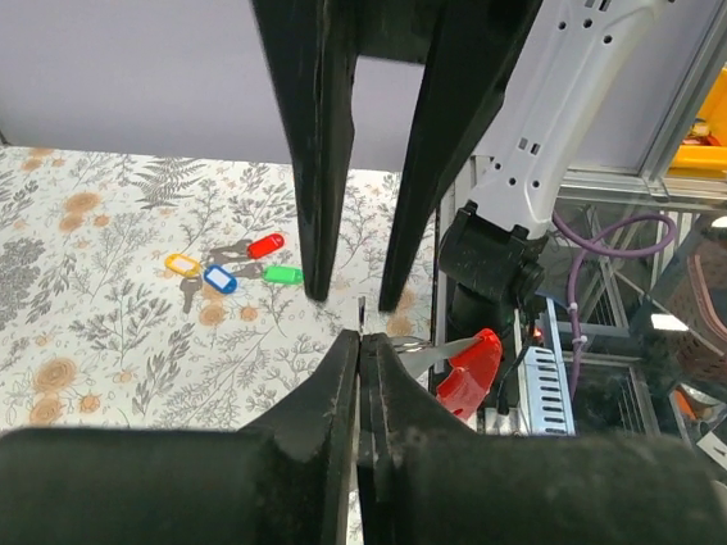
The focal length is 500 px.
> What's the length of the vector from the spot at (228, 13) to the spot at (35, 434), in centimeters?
71.9 centimeters.
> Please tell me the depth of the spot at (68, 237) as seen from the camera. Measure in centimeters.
63.3 centimeters.
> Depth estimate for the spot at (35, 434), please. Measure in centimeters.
3.4 centimeters.
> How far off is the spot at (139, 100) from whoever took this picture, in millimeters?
752 millimeters.
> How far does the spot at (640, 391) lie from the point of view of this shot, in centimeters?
47.8 centimeters.
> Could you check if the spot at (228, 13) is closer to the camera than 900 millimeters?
Yes.
